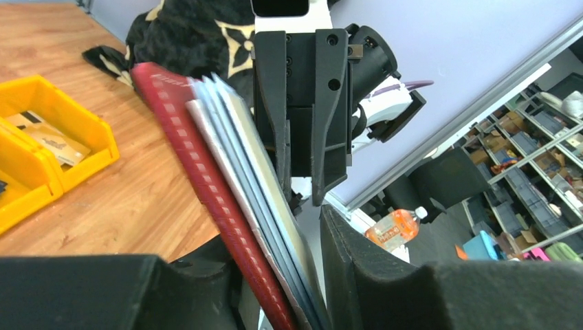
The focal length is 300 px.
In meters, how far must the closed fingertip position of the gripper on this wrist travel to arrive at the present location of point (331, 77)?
0.083

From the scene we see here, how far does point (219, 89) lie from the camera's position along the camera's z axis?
0.238 feet

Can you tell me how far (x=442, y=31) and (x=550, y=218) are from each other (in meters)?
4.345

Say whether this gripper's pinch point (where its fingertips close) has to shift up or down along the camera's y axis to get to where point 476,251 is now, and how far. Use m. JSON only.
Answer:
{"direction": "down", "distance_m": 1.039}

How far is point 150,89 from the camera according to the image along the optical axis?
61 mm

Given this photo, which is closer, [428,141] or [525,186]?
[428,141]

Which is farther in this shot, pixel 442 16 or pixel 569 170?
pixel 569 170

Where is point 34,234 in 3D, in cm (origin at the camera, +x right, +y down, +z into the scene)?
(-37.7, 9.6, 42.1)

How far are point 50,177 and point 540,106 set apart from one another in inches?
263.97

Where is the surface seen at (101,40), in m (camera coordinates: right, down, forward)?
(-0.514, -0.335, 0.772)

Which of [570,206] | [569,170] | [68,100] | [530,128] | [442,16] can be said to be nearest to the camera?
[68,100]

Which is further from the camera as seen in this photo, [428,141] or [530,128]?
[530,128]

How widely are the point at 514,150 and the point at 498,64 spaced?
5.423m

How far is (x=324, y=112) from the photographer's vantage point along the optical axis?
0.170 metres

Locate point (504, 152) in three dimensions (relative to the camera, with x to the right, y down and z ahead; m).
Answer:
(3.630, -0.264, 5.141)

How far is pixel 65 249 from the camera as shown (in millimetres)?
433

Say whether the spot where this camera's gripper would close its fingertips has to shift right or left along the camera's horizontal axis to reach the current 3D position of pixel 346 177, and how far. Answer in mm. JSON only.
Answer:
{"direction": "right", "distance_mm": 36}

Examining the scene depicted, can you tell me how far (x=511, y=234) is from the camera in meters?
4.090

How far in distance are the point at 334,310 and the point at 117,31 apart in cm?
104.1

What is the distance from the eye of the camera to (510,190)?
4.612m

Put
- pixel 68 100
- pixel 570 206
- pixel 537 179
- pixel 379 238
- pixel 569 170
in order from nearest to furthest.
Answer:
pixel 68 100 → pixel 379 238 → pixel 570 206 → pixel 569 170 → pixel 537 179

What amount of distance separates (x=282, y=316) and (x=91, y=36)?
93.9cm

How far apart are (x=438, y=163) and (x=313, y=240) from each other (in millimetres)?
2323

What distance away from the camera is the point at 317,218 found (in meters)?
0.875

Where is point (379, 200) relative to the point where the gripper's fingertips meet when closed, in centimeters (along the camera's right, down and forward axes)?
(75.6, 27.8, 257.4)

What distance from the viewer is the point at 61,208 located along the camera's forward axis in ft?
1.522

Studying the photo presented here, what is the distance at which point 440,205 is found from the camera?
2.282m
